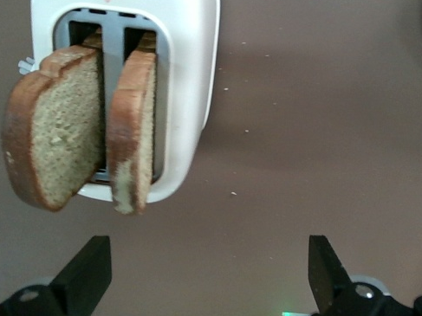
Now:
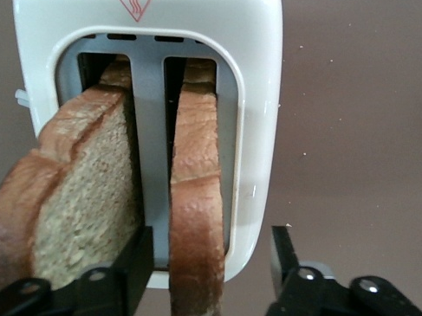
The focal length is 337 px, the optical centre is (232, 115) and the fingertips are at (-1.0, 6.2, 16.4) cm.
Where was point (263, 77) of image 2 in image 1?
[186, 43]
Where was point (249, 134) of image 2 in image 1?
[177, 82]
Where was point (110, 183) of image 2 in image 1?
[82, 106]
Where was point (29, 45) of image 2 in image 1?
[39, 15]
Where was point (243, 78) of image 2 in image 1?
[173, 42]
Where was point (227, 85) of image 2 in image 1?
[162, 47]
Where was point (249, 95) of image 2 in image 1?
[177, 55]
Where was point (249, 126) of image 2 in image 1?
[177, 77]
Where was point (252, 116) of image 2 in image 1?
[178, 69]
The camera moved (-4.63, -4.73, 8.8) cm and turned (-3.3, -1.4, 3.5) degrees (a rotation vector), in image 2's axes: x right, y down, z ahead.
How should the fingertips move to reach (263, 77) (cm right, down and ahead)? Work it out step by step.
Match in image 1: (186, 43)
Lens distortion: small
Corrected for the turn = (186, 43) rotated by (3.3, 1.4, -3.5) degrees = (189, 25)
Parallax in x = 189 - 263 = -74 px
Pixels from centre = 189 - 232 = -43 px
Depth = (focal length * move right - pixels from centre * move ahead) / parallax = (337 * (-4.63) - (-43) * 8.8) / (-74) = (-1560.31 - (-378.4)) / (-74) = -1181.91 / (-74) = 16.0 cm
Right of the camera = (x - centre x) * depth / focal length = (263 - 232) * 16.0 / 337 = 1.5 cm
Down from the camera = (y - centre y) * depth / focal length = (77 - 115) * 16.0 / 337 = -1.8 cm
Offset = (right, down, depth) - fingertips = (1.5, -1.8, 16.0) - (-1.0, 6.2, 16.4) = (2.5, -8.0, -0.4) cm
Between the fingers? no
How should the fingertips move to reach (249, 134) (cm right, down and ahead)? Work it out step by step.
Match in image 1: (177, 82)
Lens distortion: small
Corrected for the turn = (177, 82) rotated by (3.3, 1.4, -3.5) degrees = (183, 66)
Parallax in y = 66 - 134 = -68 px
Pixels from centre = 66 - 115 = -49 px
Depth = (focal length * move down - pixels from centre * move ahead) / parallax = (337 * (-4.73) - (-49) * 8.8) / (-68) = (-1594.01 - (-431.2)) / (-68) = -1162.81 / (-68) = 17.1 cm
Right of the camera = (x - centre x) * depth / focal length = (249 - 232) * 17.1 / 337 = 0.9 cm
Down from the camera = (y - centre y) * depth / focal length = (134 - 115) * 17.1 / 337 = 1.0 cm
Offset = (right, down, depth) - fingertips = (0.9, 1.0, 17.1) - (-1.0, 6.2, 16.4) = (1.9, -5.2, 0.7) cm
Between the fingers? no
